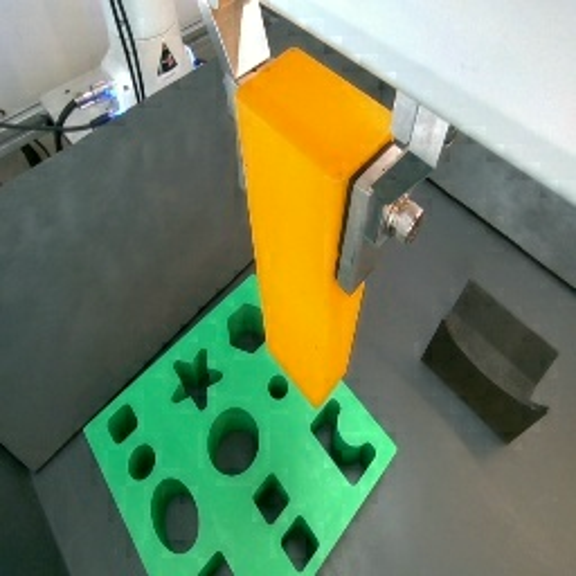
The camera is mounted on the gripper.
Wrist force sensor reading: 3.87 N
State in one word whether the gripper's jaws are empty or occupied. Occupied
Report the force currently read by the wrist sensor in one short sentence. The wrist force sensor reads 3.87 N.
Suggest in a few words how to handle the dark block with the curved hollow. Grip it firmly by opposite flat sides.
What distance separates the spot at pixel (14,338) from the camera? Use a full sentence. The picture puts the spot at pixel (14,338) at a depth of 14.6 inches.
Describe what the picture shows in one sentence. A robot gripper holds an orange block above a green board with variously shaped holes, while a dark block with a curved hollow lies on the grey surface nearby.
